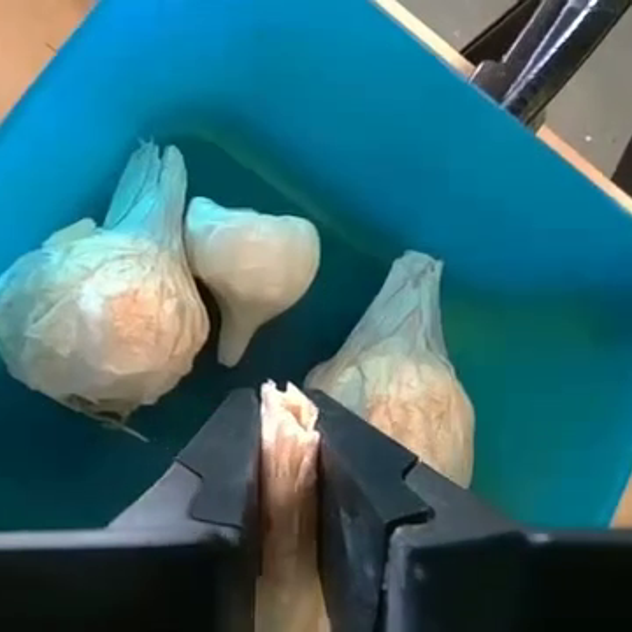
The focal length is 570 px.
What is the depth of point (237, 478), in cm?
7.0
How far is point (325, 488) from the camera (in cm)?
8.3
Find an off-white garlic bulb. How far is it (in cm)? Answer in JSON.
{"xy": [90, 316], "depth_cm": 10.8}
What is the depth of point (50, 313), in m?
0.109
